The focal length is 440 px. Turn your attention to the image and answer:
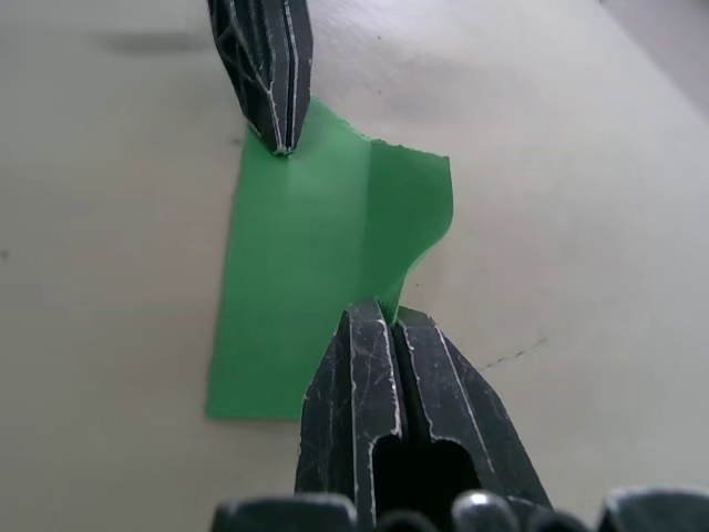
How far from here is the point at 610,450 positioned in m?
0.124

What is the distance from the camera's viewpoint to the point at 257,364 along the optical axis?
0.344ft

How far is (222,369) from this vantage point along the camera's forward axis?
0.347 feet

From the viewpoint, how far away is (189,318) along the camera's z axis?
108 millimetres

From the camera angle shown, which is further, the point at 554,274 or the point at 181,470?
the point at 554,274

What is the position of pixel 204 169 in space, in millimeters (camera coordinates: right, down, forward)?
(-47, -29, 135)

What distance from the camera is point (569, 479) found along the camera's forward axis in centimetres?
11.5

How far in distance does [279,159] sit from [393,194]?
40mm

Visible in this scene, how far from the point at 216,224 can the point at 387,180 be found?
5.5cm

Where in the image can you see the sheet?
[427,211]

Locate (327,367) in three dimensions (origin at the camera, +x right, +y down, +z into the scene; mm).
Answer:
(-5, 17, 72)

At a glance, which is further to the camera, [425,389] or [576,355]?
[576,355]

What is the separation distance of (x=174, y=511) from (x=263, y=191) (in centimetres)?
8.7

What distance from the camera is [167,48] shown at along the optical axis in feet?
0.528

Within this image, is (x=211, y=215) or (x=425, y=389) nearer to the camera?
(x=425, y=389)

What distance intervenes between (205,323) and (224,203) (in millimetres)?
39

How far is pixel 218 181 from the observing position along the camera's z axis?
134 mm

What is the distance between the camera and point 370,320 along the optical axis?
83 mm
